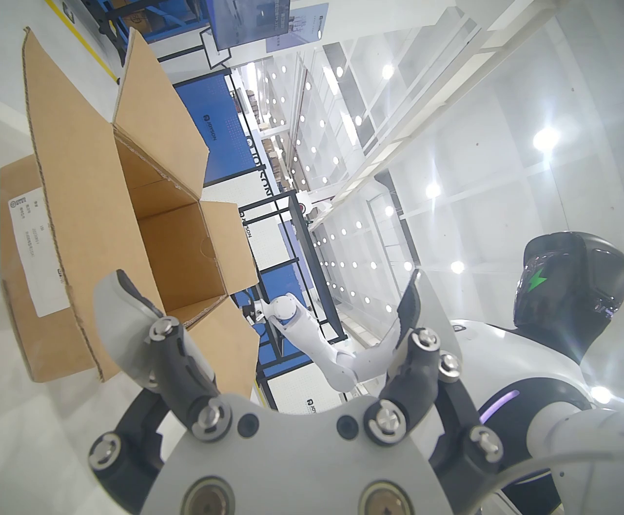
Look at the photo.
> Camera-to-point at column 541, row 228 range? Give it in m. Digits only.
3.48
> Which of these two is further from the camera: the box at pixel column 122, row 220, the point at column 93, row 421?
point at column 93, row 421
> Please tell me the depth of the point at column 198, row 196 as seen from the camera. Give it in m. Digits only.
0.51
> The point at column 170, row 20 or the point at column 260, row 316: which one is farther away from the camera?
point at column 170, row 20
